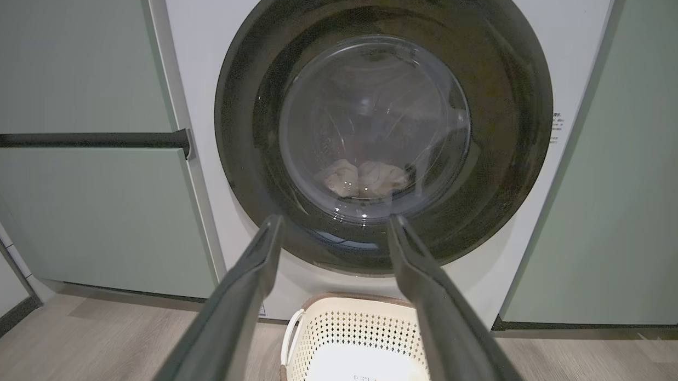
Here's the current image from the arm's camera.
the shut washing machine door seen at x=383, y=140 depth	0.430m
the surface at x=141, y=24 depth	0.353m
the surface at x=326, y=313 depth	0.572m
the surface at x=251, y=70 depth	0.354m
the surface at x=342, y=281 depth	0.556m
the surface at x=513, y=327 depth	0.604m
